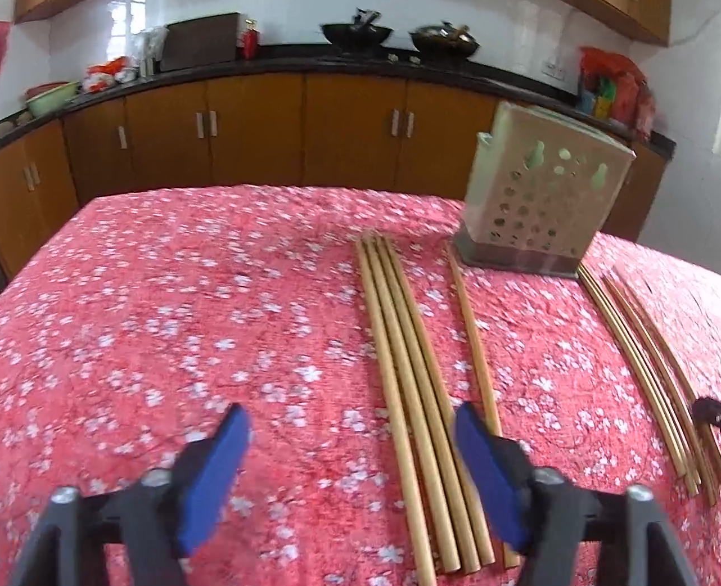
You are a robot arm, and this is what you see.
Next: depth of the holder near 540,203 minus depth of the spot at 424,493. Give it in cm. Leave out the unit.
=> 11.2
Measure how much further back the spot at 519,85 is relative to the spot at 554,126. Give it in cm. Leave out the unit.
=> 137.5
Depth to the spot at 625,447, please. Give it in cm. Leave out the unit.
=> 15.7
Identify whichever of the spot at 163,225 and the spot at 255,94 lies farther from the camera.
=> spot at 255,94
